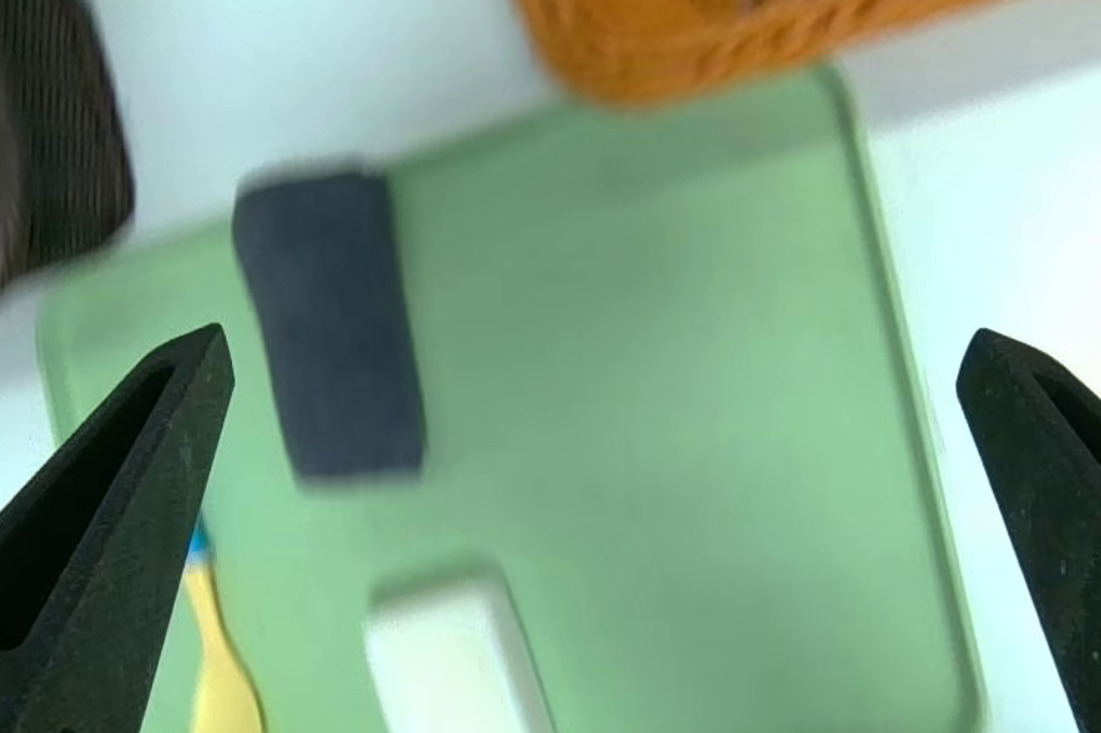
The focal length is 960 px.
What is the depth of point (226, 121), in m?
0.44
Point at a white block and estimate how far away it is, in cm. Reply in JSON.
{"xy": [445, 643], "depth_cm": 37.0}
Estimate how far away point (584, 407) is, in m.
0.37
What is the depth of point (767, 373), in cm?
34.7
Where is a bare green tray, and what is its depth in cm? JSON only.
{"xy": [682, 473], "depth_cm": 36.0}
